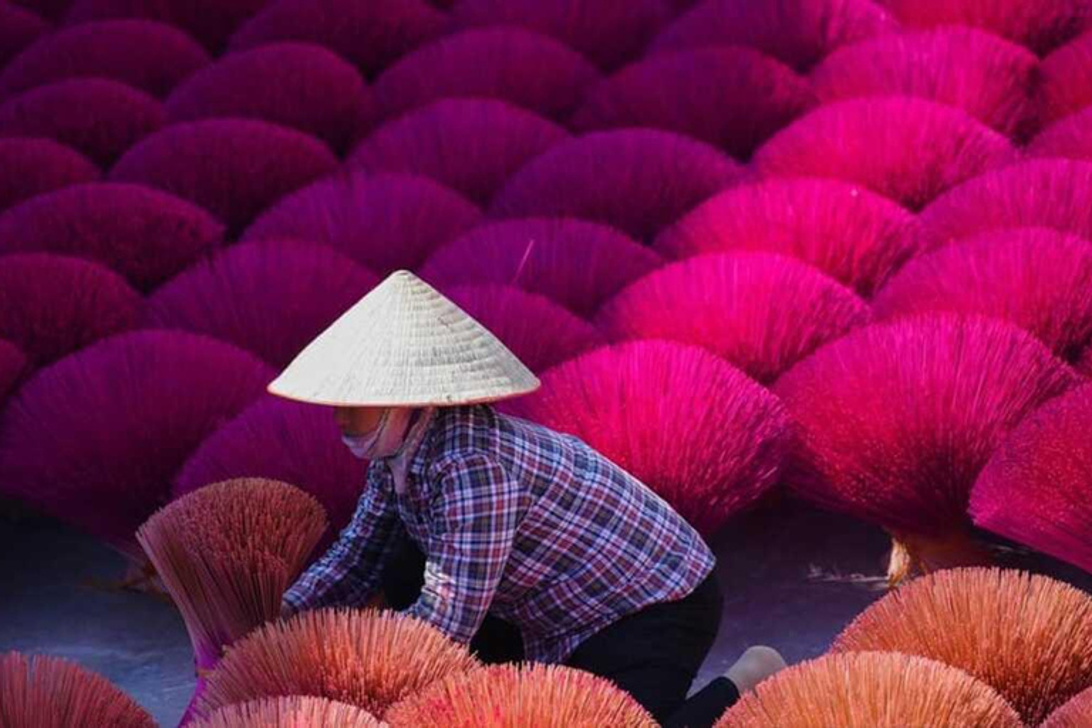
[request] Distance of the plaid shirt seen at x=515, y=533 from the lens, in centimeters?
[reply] 464.7 cm
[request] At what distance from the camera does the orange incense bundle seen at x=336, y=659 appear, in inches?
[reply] 165.6 in
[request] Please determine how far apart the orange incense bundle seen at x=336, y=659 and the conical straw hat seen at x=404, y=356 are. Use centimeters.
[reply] 57.9 cm
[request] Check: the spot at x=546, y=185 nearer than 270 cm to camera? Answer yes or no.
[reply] No
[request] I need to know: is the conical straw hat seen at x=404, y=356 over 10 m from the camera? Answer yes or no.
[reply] No
